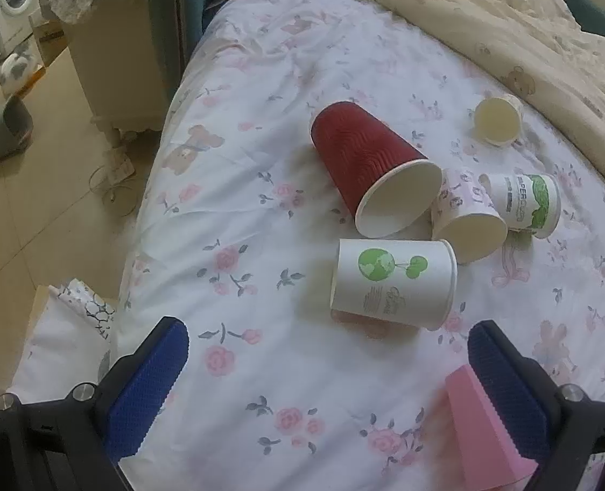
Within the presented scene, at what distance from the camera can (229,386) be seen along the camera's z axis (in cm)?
20.3

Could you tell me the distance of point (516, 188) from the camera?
0.274 m

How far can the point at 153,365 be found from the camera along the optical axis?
8.7 cm

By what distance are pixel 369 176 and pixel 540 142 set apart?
36.0 centimetres

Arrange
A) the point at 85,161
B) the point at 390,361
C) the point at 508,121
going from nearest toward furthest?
the point at 390,361 → the point at 508,121 → the point at 85,161

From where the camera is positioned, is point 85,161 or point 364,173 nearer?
point 364,173

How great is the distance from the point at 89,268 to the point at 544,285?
0.979m

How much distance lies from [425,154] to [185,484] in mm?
395

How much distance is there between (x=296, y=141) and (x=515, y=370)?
306mm

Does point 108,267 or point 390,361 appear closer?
point 390,361

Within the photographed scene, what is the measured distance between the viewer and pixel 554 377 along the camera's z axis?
22.8 centimetres

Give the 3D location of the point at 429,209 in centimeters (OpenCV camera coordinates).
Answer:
(12.6, -3.5, 31.2)

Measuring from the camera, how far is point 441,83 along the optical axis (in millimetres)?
450

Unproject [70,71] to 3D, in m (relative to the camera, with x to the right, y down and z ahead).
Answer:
(-1.195, -0.843, 1.191)

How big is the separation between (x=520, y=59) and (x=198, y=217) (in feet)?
1.901

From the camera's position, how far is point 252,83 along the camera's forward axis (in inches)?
14.71

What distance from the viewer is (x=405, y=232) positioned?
0.986ft

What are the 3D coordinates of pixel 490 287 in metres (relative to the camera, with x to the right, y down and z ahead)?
(0.180, 0.043, 0.281)

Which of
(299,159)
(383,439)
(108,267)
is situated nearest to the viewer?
(383,439)

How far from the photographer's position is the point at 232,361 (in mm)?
213

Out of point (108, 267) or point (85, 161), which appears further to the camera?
point (85, 161)

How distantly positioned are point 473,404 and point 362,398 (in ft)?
0.263

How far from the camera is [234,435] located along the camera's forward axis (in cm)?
18.8
